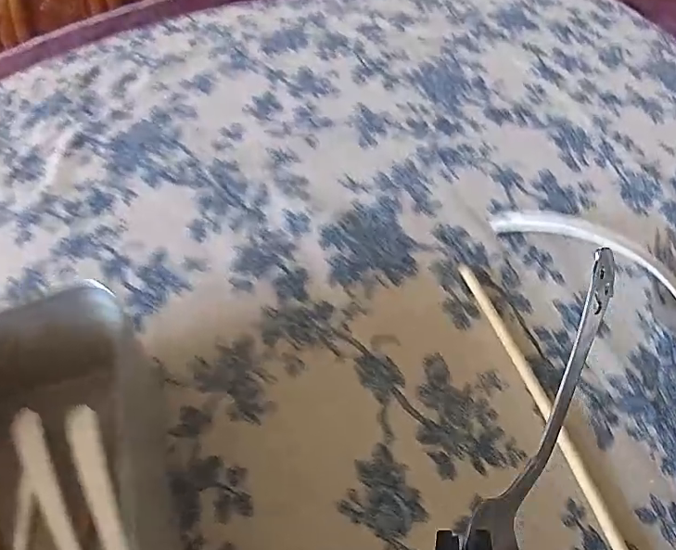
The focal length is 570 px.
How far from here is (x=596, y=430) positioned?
0.690 feet

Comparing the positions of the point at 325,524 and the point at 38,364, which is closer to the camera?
the point at 325,524

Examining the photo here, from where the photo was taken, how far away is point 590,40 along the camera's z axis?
51.2 centimetres

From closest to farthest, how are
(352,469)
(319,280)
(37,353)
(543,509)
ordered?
1. (543,509)
2. (352,469)
3. (37,353)
4. (319,280)

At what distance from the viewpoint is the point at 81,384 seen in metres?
0.247

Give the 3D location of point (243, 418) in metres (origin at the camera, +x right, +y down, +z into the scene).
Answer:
(-0.040, 0.058, 0.231)

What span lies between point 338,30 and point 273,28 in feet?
0.224

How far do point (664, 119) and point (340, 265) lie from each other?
303 millimetres

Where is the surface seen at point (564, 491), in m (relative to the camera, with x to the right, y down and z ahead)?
(0.085, 0.081, 0.193)

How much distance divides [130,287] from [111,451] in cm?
9.8

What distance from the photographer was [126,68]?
1.694ft

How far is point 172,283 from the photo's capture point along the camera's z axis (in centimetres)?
29.2

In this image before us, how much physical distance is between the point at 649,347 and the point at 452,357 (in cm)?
9.6

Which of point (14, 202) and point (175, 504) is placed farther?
point (14, 202)

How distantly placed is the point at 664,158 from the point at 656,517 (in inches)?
10.74

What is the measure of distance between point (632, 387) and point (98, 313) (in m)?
0.233

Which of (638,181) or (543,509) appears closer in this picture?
(543,509)

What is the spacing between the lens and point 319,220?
1.033 ft

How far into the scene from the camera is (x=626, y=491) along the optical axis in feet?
0.622

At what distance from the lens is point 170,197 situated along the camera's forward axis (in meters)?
0.346

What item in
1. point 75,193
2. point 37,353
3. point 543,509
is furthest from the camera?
point 75,193

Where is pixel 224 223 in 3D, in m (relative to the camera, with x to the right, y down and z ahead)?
(-0.064, -0.030, 0.321)

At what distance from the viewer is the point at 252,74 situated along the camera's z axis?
0.463 m
